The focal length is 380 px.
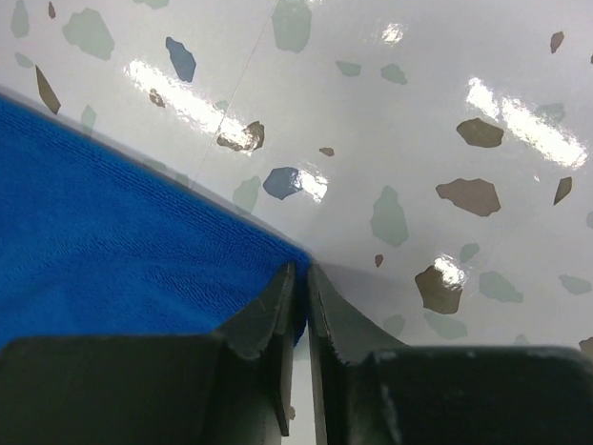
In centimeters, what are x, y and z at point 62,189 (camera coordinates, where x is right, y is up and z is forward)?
(-10.3, 1.5, 16.6)

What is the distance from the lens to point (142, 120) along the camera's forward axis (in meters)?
0.148

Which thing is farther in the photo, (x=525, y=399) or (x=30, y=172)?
(x=30, y=172)

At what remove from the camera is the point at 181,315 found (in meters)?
0.171

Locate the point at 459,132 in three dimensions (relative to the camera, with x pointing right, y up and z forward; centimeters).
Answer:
(5.2, 2.9, 11.8)

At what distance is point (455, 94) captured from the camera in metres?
0.115

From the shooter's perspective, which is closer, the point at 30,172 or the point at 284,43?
the point at 284,43

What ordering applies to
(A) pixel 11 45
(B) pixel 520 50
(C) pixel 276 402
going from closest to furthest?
(C) pixel 276 402 < (B) pixel 520 50 < (A) pixel 11 45

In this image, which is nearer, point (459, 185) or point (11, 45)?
point (459, 185)

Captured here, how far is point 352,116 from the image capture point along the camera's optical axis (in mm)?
126

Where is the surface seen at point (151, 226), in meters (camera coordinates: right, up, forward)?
(-0.062, -0.002, 0.160)

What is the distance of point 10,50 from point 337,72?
0.439 feet

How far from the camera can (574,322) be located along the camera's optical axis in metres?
0.129

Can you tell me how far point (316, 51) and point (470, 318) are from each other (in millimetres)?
111

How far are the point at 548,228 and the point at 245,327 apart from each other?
0.104 metres

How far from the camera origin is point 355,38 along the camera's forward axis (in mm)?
117

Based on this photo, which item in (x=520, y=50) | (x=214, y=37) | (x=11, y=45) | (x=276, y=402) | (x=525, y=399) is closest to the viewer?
(x=525, y=399)

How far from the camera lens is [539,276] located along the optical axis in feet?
0.418

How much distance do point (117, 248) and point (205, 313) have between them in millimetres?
49

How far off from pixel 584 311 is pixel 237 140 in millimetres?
138

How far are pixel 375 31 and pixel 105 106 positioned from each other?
0.107 m

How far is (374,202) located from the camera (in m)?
0.134

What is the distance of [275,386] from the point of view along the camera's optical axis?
6.4 centimetres
